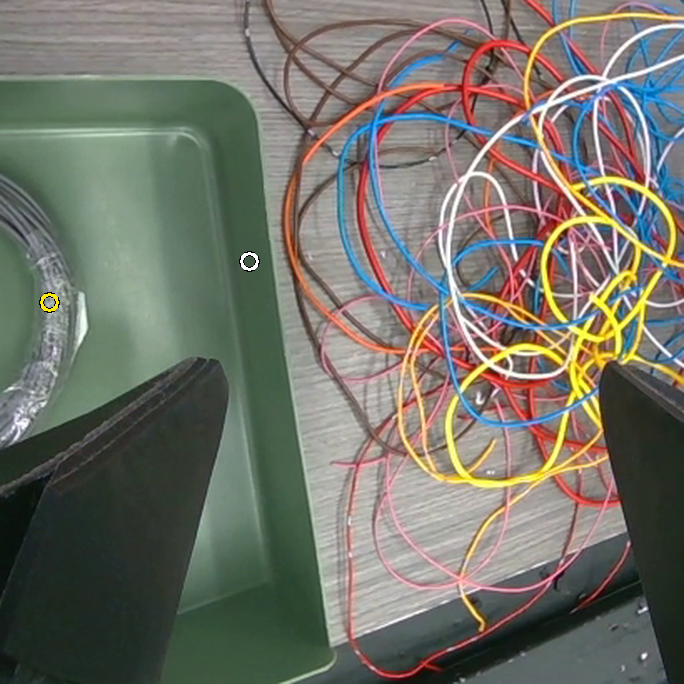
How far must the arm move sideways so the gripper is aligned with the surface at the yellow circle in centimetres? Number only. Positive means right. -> -12.4
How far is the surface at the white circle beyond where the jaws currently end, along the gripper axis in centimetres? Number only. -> 8.0
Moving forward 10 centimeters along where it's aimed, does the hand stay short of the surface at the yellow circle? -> no
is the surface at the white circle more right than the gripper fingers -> no
